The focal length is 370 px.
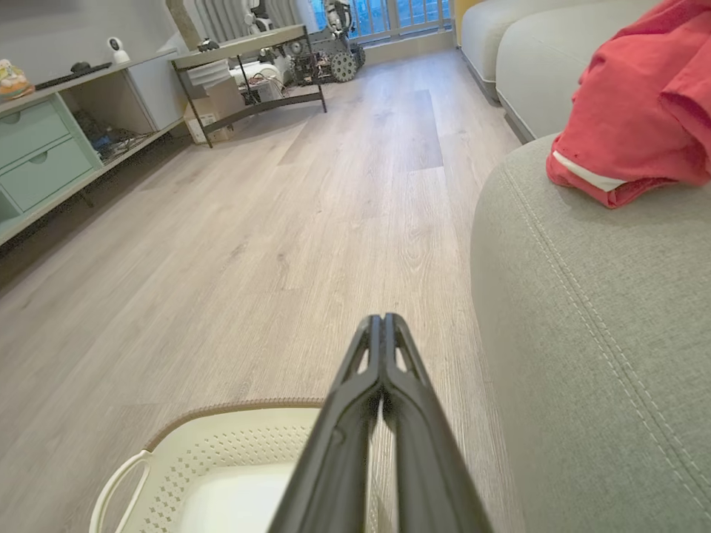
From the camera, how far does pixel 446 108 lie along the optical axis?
1860mm

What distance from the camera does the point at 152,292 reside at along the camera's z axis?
1099 millimetres

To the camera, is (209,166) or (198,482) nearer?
(198,482)

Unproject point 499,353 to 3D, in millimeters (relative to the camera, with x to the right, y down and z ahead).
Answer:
(143, 87, 360)

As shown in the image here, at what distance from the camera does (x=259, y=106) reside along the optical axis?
236.8cm

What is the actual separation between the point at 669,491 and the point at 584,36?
1070 millimetres

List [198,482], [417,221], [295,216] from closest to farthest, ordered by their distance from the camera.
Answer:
[198,482], [417,221], [295,216]

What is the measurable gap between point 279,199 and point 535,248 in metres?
1.203

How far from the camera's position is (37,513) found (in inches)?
24.80

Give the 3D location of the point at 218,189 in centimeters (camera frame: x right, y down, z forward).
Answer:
(-58.7, -32.9, 164.6)

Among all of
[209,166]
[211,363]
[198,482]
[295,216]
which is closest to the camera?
[198,482]

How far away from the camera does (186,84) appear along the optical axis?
81.52 inches

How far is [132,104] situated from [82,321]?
4.650ft

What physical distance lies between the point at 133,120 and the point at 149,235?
1.007 m

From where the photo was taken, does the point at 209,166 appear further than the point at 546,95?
Yes

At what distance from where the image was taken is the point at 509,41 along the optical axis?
129.6 cm

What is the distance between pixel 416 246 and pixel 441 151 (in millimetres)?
632

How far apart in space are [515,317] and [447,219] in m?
0.751

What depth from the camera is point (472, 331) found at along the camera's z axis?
0.701m

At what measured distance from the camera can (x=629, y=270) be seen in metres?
0.260

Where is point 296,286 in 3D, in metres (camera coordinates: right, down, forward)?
(-0.147, 0.052, 0.954)

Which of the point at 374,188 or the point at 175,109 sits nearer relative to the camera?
the point at 374,188

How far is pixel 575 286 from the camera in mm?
273
